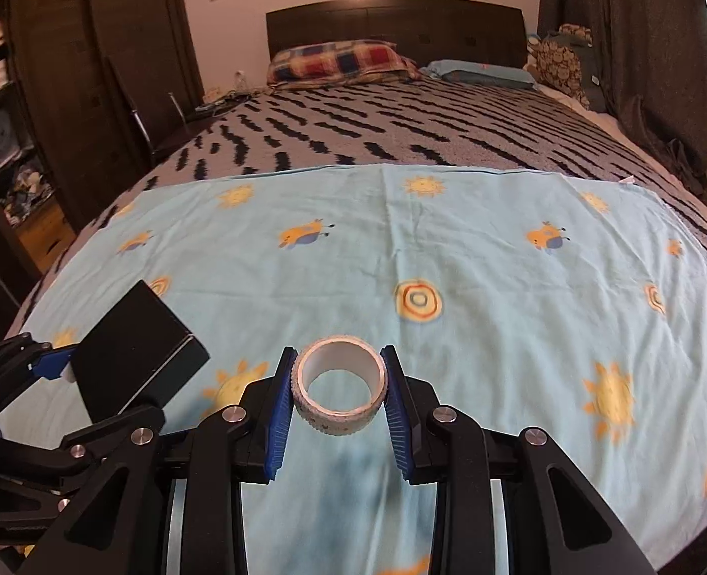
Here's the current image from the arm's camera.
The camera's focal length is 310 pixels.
Q1. Which of the bed at (386, 135) and the point at (275, 139) is at the greater distance from the camera?
A1. the point at (275, 139)

Q2. light blue printed sheet visible?
A2. yes

Q3. How far back from the lens is the point at (312, 326), in cm?
A3. 25.2 cm

